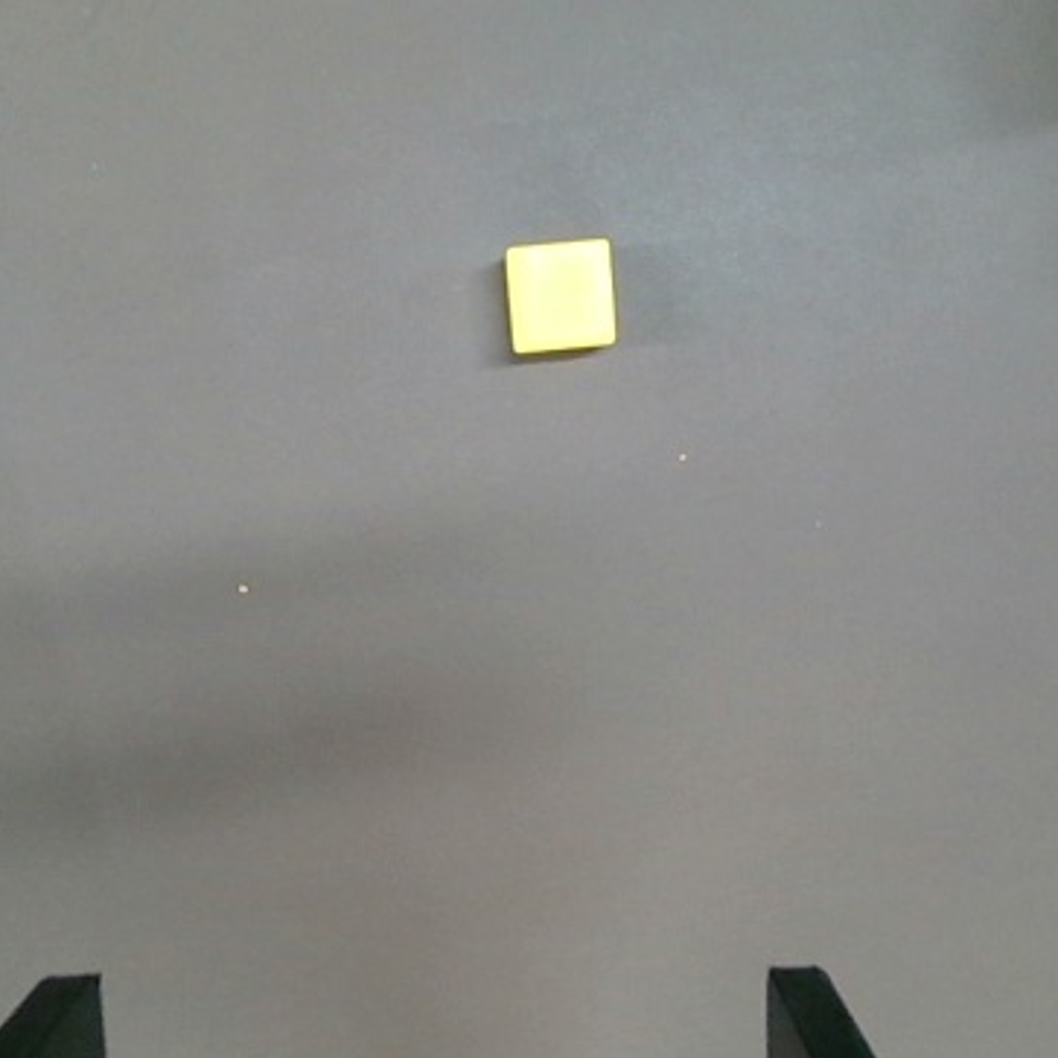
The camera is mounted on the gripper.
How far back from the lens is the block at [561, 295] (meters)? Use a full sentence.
The depth of the block at [561, 295] is 0.542 meters.
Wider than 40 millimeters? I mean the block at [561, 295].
Yes.
